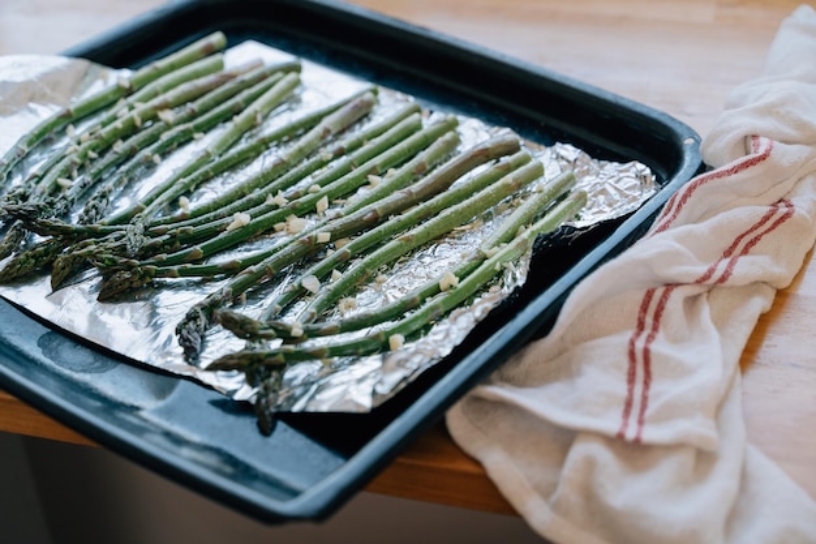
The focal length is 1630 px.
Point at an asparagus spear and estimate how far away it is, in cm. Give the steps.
Location: (411, 320)
Edge pixels: (207, 369), (585, 200)
Size in pixels = sqrt((585 - 207)**2 + (369 - 200)**2) = 414 px
Real size ~ 18.5 cm
Distance from the camera = focal length * real size / size in pixels = 1630 * 18.5 / 414 = 72.8 cm
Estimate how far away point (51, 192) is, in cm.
82.8
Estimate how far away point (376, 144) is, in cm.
85.3
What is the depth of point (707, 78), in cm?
93.5
